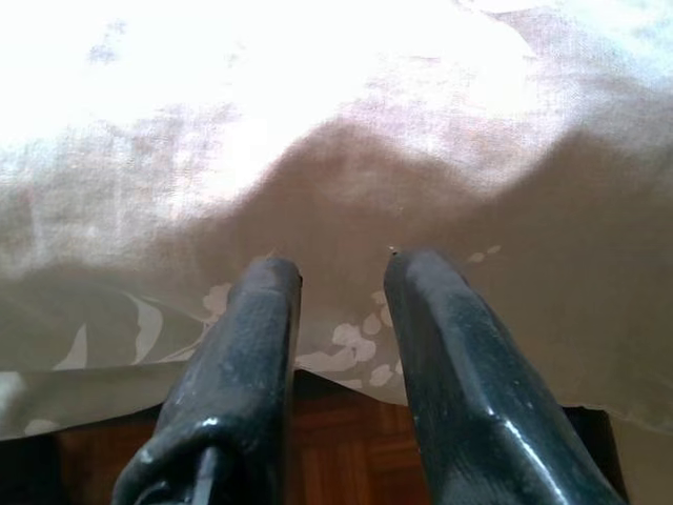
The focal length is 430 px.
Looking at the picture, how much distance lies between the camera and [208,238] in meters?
0.143

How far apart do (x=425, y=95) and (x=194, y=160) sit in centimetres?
8.1

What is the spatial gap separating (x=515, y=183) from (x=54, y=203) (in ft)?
0.525

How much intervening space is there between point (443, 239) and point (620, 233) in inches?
3.07

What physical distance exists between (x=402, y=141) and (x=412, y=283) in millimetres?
76

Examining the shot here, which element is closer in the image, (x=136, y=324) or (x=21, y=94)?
(x=21, y=94)

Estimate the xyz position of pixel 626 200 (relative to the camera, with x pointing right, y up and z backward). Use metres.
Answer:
(0.113, 0.018, -0.163)

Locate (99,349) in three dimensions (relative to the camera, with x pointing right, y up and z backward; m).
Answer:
(-0.117, -0.051, -0.207)

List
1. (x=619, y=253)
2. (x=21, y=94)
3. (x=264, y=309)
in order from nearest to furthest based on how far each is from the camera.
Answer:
(x=264, y=309) → (x=21, y=94) → (x=619, y=253)

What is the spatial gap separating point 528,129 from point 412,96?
0.137 feet

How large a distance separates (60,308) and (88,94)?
9.3 centimetres

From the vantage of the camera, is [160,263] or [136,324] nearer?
[160,263]

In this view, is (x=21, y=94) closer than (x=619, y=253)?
Yes

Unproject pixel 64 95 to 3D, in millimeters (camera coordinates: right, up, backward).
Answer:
(-88, 49, -136)

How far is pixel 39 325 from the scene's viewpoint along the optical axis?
18.6 cm

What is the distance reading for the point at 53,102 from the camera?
13.5 cm

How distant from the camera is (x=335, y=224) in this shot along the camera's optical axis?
15.6 centimetres

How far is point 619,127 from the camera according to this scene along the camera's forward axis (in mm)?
147

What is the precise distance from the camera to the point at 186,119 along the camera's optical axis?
0.138 m

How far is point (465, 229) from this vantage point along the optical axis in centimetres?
16.3

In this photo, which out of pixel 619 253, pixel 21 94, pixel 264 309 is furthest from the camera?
pixel 619 253

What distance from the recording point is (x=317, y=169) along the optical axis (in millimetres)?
145

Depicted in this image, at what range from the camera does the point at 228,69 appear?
0.456 feet
